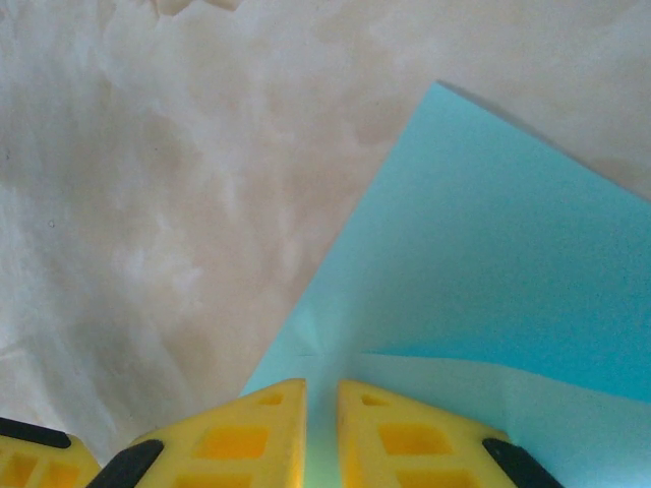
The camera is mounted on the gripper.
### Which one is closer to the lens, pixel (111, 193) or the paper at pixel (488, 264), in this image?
The paper at pixel (488, 264).

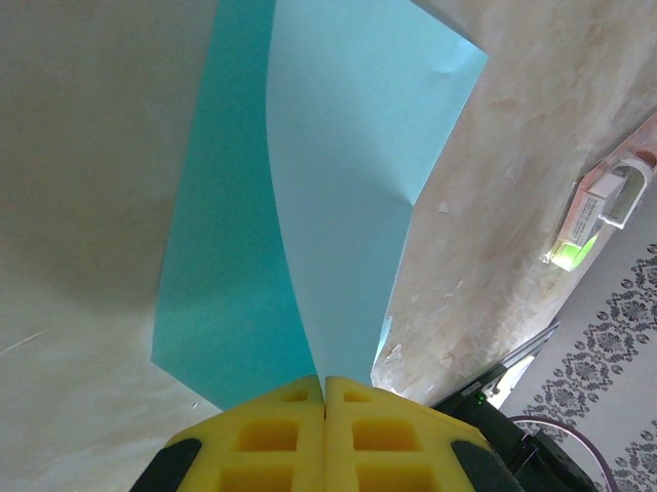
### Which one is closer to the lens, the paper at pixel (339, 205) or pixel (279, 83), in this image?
Pixel (279, 83).

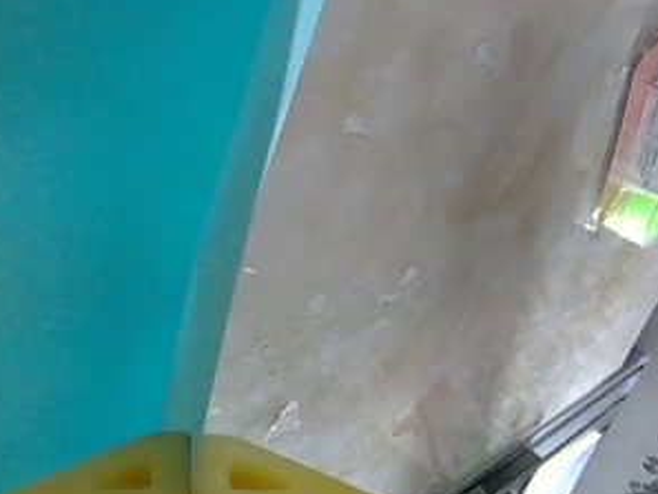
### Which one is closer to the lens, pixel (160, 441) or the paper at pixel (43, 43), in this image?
Pixel (160, 441).

